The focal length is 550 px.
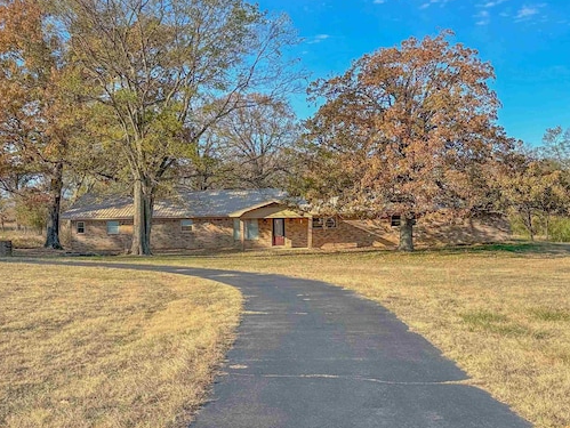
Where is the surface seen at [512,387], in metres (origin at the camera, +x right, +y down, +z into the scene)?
(2.22, 1.70, 5.37)

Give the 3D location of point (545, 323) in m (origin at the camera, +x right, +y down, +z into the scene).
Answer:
(4.21, 1.78, 8.94)

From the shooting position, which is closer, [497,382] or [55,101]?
[497,382]

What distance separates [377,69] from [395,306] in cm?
1892

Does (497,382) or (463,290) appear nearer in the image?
(497,382)

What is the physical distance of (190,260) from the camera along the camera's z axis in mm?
25106

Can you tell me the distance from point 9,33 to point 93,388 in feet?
99.2

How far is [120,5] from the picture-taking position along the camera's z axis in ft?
81.4

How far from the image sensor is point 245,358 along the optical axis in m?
6.57

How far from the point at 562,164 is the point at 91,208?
1909 inches

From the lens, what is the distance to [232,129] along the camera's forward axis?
148 feet

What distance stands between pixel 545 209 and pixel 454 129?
5684 millimetres

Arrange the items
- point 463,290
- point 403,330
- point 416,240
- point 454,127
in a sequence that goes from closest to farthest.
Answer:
1. point 403,330
2. point 463,290
3. point 454,127
4. point 416,240

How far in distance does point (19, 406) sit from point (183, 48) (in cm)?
2405

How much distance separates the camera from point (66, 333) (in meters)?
8.23

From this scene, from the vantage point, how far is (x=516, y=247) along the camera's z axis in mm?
33439

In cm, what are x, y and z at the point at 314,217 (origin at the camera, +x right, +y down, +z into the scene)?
(183, 22, 3382)

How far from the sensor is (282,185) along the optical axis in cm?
3587

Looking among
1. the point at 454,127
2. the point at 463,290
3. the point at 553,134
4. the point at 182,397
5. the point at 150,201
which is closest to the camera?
the point at 182,397

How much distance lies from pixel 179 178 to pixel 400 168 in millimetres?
12635

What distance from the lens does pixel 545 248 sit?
33.6 meters

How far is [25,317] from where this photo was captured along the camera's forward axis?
31.1 ft

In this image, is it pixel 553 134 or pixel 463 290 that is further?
pixel 553 134
